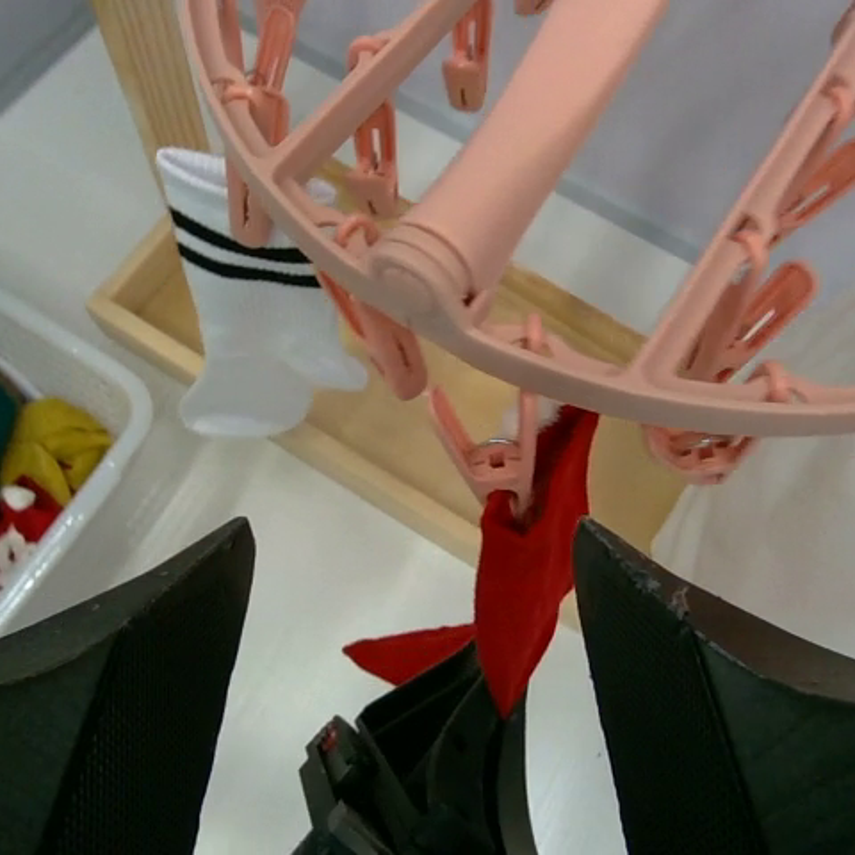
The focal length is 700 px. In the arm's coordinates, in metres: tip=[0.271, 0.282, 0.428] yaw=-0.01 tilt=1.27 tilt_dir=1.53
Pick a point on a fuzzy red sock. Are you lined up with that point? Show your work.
Fuzzy red sock: at (524, 578)
Going straight down, the gripper lands at: (358, 671)
Gap right in the image ≈ 0.043 m
Gap up in the image ≈ 0.005 m
Image right, in the arm's axes = (cos(yaw), sin(yaw)) = (cos(-0.01), sin(-0.01)) = (1.000, -0.010)
Image up, in the arm's axes = (-sin(yaw), cos(yaw)) = (0.010, 1.000)
Move = gap right × image right + gap up × image up = 0.043 × (1.000, -0.010) + 0.005 × (0.010, 1.000) = (0.043, 0.005) m
Goal = tip + move = (0.271, 0.282) + (0.043, 0.005) = (0.314, 0.287) m
Length of the move = √(0.043² + 0.005²) = 0.043 m
Lined up (within 0.02 m)? 0.043 ≥ 0.02, so no
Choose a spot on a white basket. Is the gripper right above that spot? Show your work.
White basket: at (65, 369)
Going straight down, the gripper lands at: (358, 671)
Gap right in the image ≈ -0.224 m
Gap up in the image ≈ 0.200 m
Image right, in the arm's axes = (cos(yaw), sin(yaw)) = (cos(-0.01), sin(-0.01)) = (1.000, -0.010)
Image up, in the arm's axes = (-sin(yaw), cos(yaw)) = (0.010, 1.000)
Move = gap right × image right + gap up × image up = -0.224 × (1.000, -0.010) + 0.200 × (0.010, 1.000) = (-0.222, 0.202) m
Goal = tip + move = (0.271, 0.282) + (-0.222, 0.202) = (0.049, 0.484) m
Length of the move = √((-0.222)² + 0.202²) = 0.300 m
Lined up (within 0.02 m)? 0.300 ≥ 0.02, so no
